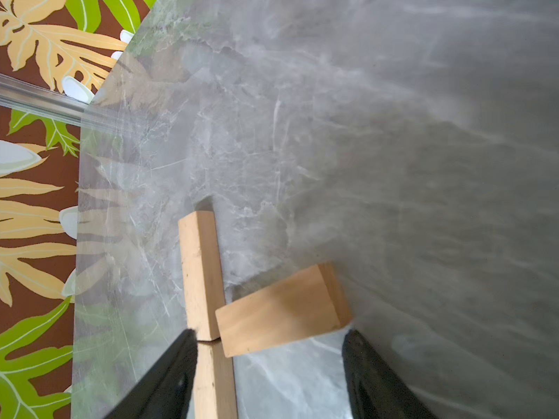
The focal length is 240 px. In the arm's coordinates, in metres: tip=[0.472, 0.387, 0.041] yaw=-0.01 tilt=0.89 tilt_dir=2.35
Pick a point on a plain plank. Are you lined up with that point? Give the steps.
Plain plank: at (298, 309)
Spot straight below the gripper: (288, 333)
Error right in the image ≈ 0.006 m
Error up in the image ≈ 0.010 m
Image right, in the arm's axes = (cos(yaw), sin(yaw)) = (cos(-0.01), sin(-0.01)) = (1.000, -0.010)
Image up, in the arm's axes = (-sin(yaw), cos(yaw)) = (0.010, 1.000)
Move = error right * image right + error up * image up = 0.006 * (1.000, -0.010) + 0.010 * (0.010, 1.000) = (0.006, 0.010) m
Target = tip + move = (0.472, 0.387) + (0.006, 0.010) = (0.478, 0.397) m
Length of the move = sqrt(0.006^2 + 0.010^2) = 0.012 m
Lined up (within 0.02 m)? 0.012 < 0.02, so yes
